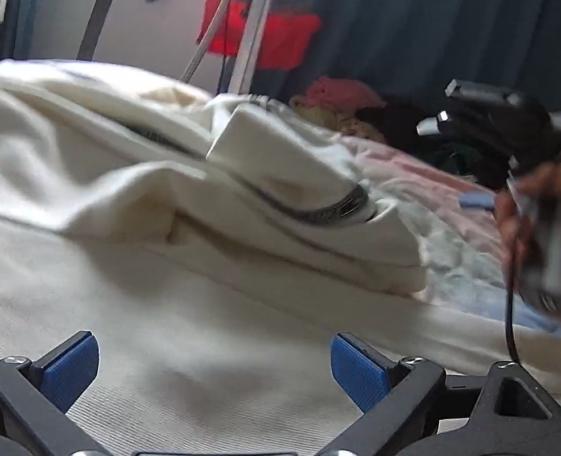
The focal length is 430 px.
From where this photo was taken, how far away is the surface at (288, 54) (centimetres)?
125.2 centimetres

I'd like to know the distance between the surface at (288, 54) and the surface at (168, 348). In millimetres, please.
1205 millimetres

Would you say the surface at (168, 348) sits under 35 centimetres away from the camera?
yes

